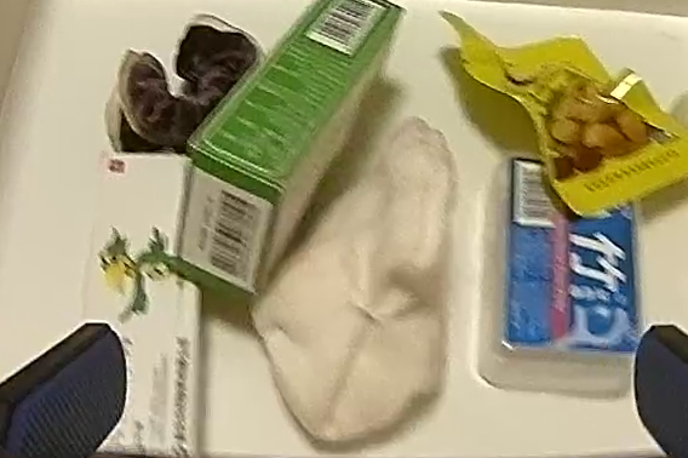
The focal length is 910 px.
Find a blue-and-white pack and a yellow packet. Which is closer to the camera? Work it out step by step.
Blue-and-white pack: at (563, 281), depth ≈ 29.6 cm
Yellow packet: at (611, 144), depth ≈ 32.6 cm
Compare the depths: 29.6 < 32.6
Answer: blue-and-white pack
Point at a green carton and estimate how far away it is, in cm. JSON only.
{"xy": [261, 155], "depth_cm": 25.2}
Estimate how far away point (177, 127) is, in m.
0.316
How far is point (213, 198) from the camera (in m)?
0.256
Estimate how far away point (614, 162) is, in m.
0.323
